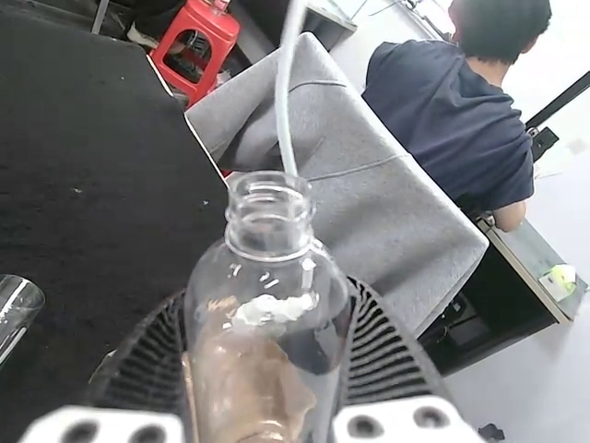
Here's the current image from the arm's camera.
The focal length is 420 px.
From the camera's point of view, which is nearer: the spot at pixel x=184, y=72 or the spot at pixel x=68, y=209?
The spot at pixel x=68, y=209.

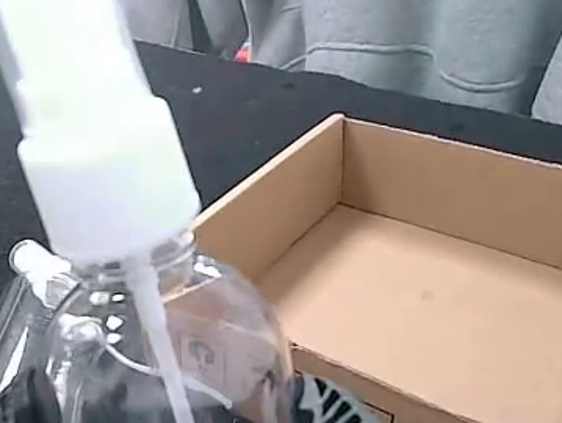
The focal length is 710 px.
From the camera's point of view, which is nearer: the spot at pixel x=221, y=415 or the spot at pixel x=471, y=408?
The spot at pixel x=221, y=415.

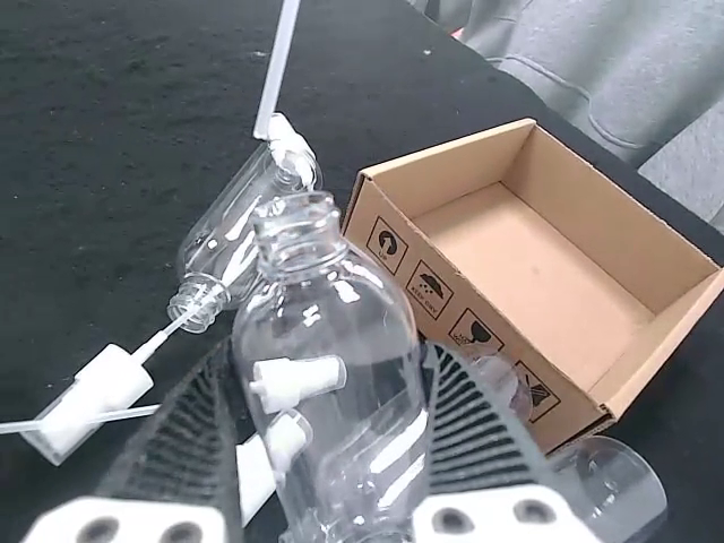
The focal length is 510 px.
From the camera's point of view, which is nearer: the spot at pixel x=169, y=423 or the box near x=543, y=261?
The spot at pixel x=169, y=423.

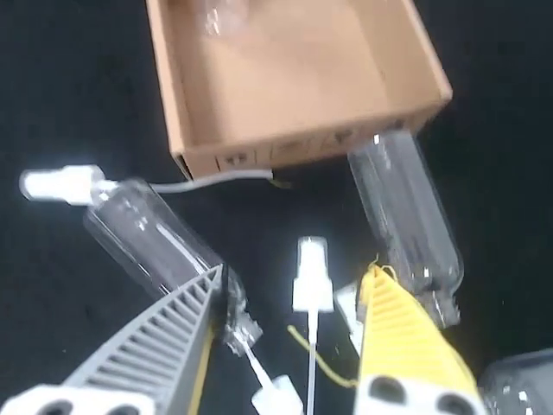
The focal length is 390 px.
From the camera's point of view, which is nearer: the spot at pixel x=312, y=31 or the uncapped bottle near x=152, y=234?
The uncapped bottle near x=152, y=234.

